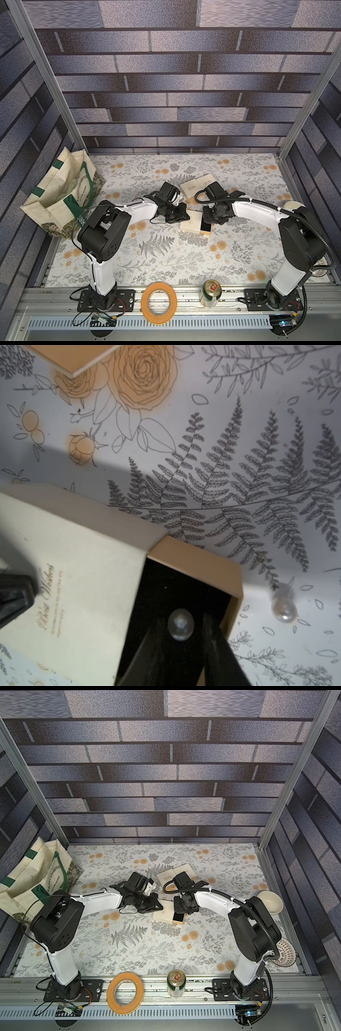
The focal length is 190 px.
The lateral shift required before the jaws line up with the jewelry box seen at (71, 566) is 5.6 centimetres left.
In the camera picture, the vertical way to aim at the jewelry box seen at (71, 566) is up.
